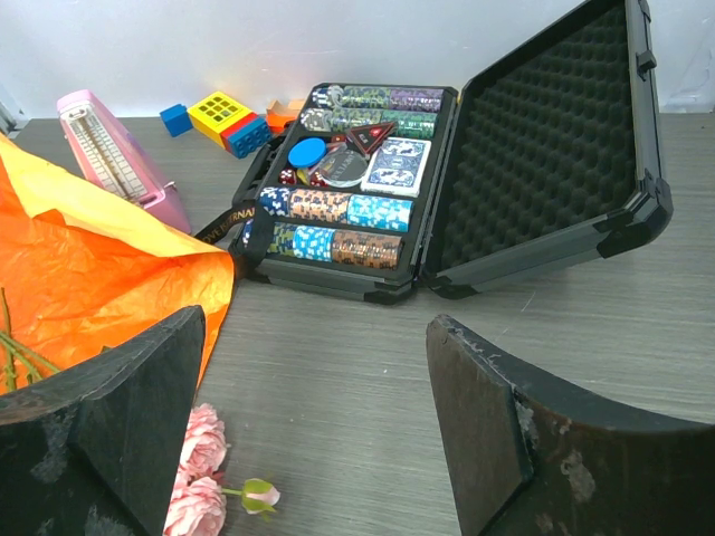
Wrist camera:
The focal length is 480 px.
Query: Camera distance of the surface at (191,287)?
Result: 55.2 cm, roughly.
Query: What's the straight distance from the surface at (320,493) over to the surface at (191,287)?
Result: About 27.1 cm apart.
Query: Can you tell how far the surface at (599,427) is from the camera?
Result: It's about 6.4 cm away.
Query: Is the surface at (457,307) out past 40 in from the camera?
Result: Nope.
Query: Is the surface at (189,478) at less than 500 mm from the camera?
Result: Yep.
